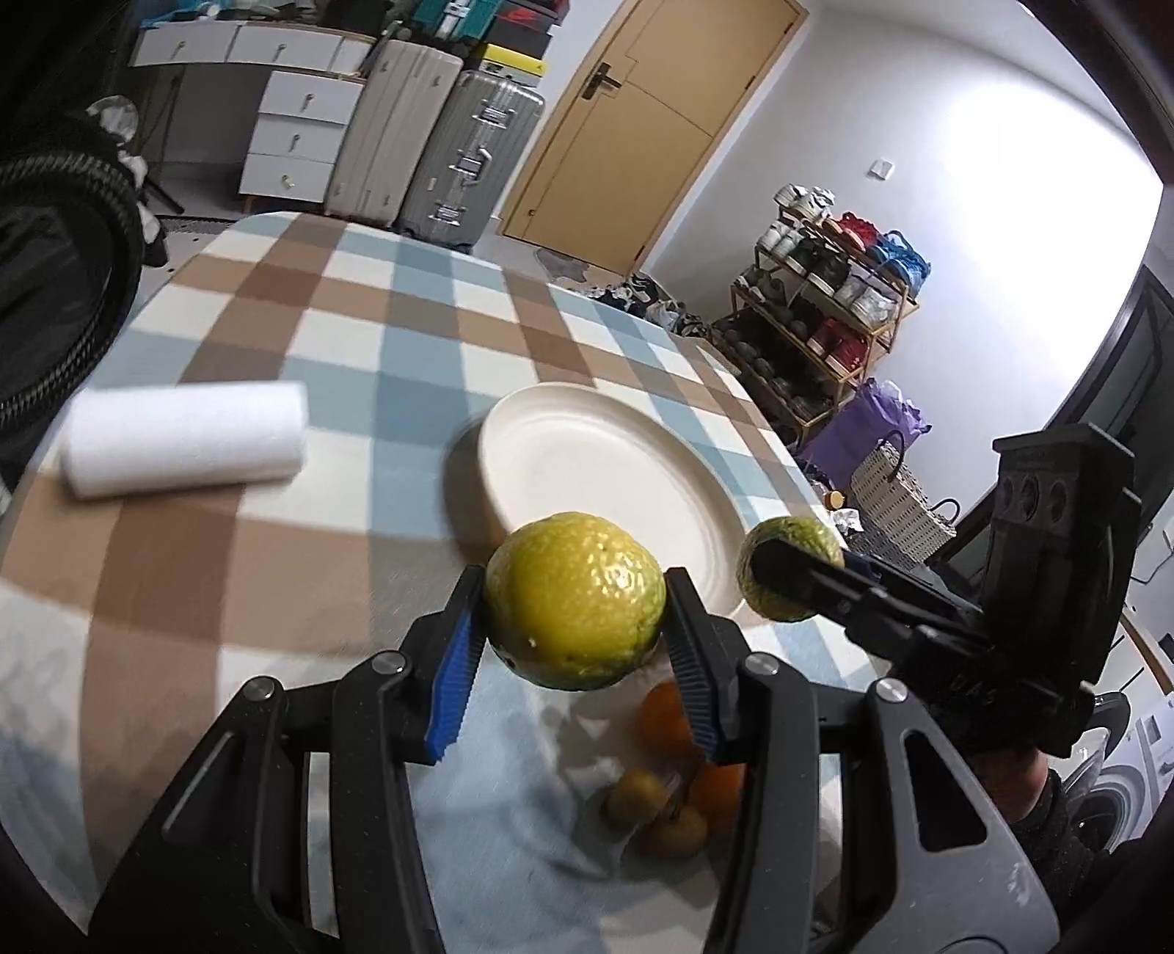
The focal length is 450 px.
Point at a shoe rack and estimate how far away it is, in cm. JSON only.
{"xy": [878, 336], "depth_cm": 132.8}
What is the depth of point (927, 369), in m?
1.295
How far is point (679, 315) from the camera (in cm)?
207.2
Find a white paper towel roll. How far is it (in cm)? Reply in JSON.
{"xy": [189, 435], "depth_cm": 13.9}
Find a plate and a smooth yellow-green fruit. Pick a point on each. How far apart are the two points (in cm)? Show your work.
Plate: pixel (556, 448), depth ≈ 30.5 cm
Smooth yellow-green fruit: pixel (572, 591), depth ≈ 9.8 cm
Offset in the image plane ≈ 3.9 cm
Depth offset = 30.5 − 9.8 = 20.7 cm
Total distance = √(offset in the image plane² + depth offset²) = √(3.9² + 20.7²) = 21.1 cm
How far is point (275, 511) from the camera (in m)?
0.179
